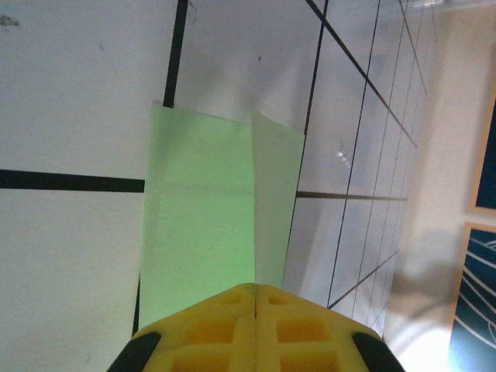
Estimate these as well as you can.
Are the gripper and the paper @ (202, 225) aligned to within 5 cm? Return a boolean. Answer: true
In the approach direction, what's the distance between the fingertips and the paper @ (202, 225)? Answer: roughly 2.8 cm
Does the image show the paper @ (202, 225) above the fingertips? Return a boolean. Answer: true
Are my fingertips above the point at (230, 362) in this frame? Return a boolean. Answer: true
